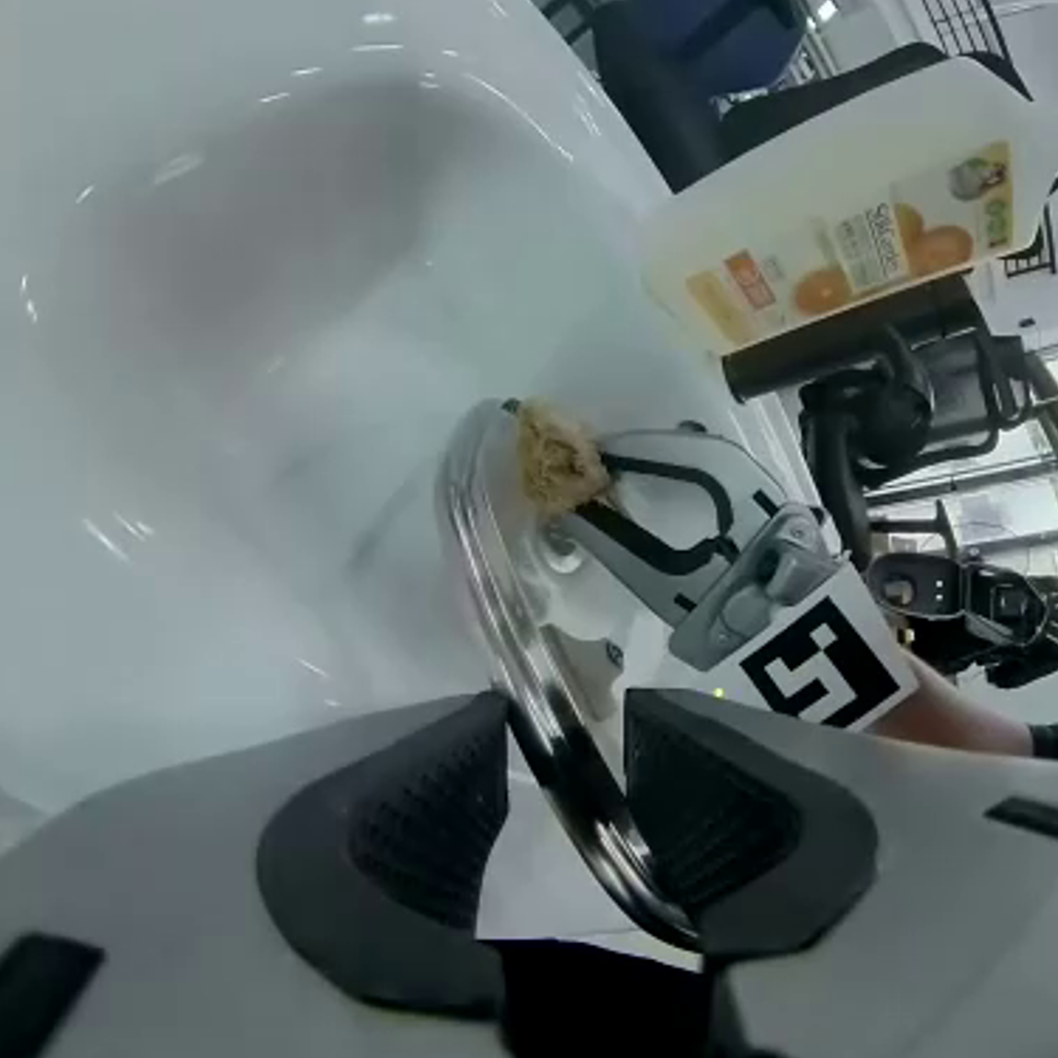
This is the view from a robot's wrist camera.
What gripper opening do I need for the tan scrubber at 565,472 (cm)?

~4 centimeters

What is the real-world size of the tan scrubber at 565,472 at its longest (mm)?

~55 millimeters

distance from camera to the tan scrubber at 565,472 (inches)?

~8 inches

